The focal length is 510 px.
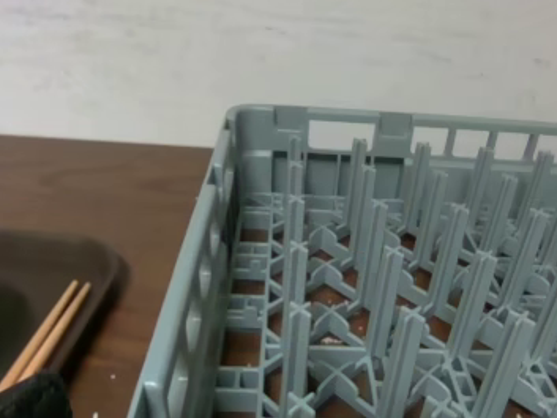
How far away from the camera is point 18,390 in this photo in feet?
0.285

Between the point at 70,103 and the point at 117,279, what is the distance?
11.85 inches

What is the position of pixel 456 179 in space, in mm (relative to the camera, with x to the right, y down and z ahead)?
(166, -28, 466)

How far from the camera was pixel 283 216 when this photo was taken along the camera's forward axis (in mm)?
449

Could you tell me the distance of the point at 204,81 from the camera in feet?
1.906

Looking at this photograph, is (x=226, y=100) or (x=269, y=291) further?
(x=226, y=100)

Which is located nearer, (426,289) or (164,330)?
(164,330)

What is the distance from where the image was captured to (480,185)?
44.0cm

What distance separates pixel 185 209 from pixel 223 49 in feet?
0.621

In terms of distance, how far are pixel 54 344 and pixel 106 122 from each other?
1.143 feet

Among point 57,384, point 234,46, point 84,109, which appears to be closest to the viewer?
point 57,384

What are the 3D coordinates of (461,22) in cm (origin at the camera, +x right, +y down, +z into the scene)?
(19.3, -19.5, 53.1)

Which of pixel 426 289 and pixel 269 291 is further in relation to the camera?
pixel 426 289

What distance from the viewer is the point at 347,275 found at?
396 mm

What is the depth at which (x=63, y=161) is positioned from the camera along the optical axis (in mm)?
566

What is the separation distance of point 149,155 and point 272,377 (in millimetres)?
361

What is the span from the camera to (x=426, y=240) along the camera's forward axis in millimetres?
424

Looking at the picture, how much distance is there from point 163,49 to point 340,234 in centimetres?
29.2

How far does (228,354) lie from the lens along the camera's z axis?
0.315 m

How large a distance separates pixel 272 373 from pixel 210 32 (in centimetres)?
38.8

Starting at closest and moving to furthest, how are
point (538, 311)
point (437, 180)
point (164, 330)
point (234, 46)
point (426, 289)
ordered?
point (164, 330) < point (538, 311) < point (426, 289) < point (437, 180) < point (234, 46)

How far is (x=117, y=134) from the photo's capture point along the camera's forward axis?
61.9 cm

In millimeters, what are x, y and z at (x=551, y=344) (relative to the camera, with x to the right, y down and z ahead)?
(169, 84, 302)
